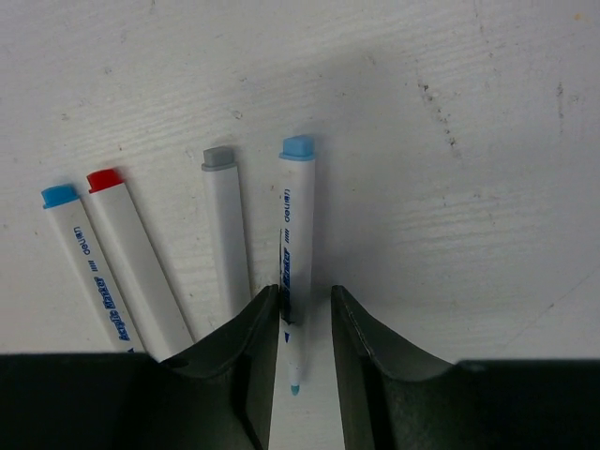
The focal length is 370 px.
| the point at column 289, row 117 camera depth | 13.1 centimeters. |
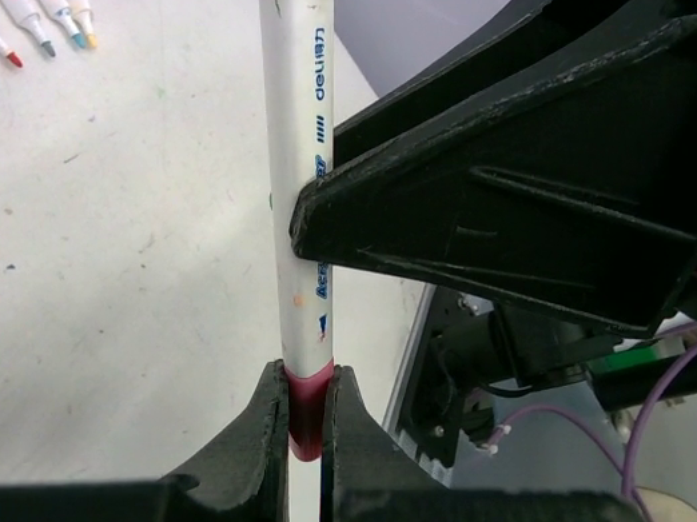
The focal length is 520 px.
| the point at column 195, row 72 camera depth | 38.0 centimeters. |
